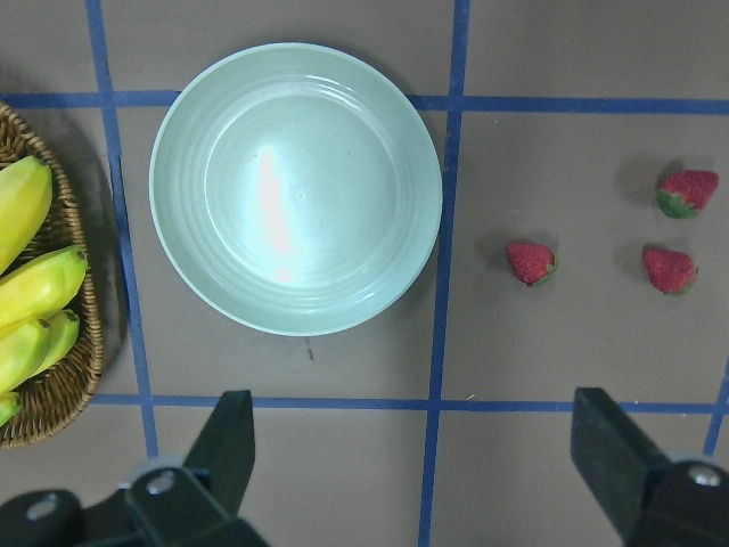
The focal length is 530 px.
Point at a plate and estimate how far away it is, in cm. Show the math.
Location: (294, 170)
Edge pixels: (149, 189), (441, 189)
Span in the image = 441 - 149 = 292 px
Real span: about 19.7 cm
Depth = focal length * real span / span in the image = 530 * 19.7 / 292 = 35.8 cm
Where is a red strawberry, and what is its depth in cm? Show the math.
Location: (685, 193)
Edge pixels: (687, 171), (687, 217)
Span in the image = 217 - 171 = 46 px
Real span: about 3.1 cm
Depth = focal length * real span / span in the image = 530 * 3.1 / 46 = 35.7 cm
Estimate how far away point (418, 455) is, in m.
0.46
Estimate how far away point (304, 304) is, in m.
0.40
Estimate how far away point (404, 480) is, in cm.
47.0
